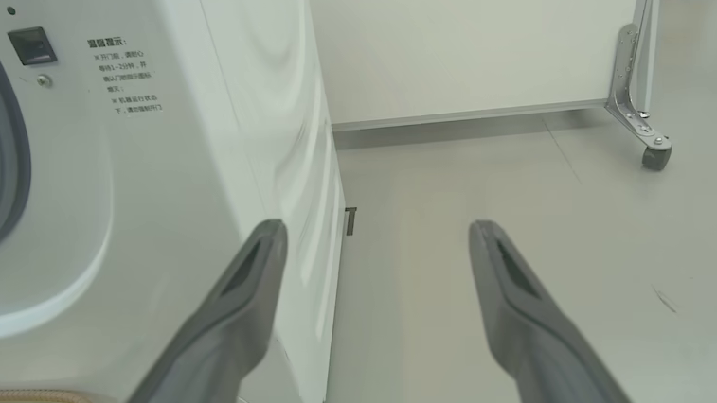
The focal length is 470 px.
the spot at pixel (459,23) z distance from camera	916 mm
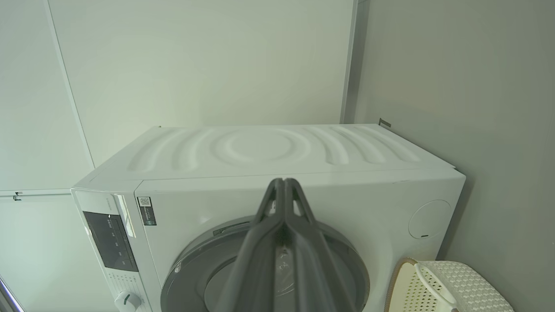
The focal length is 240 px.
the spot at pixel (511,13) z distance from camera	469 mm
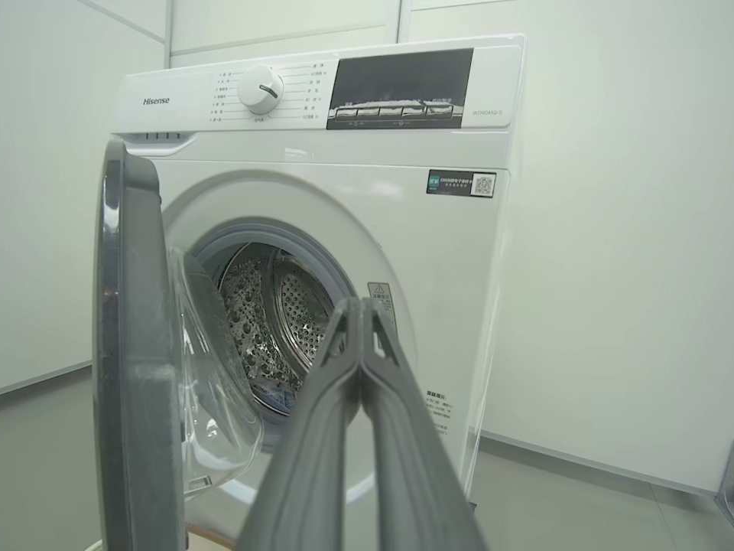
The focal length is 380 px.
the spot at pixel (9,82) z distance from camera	848 mm
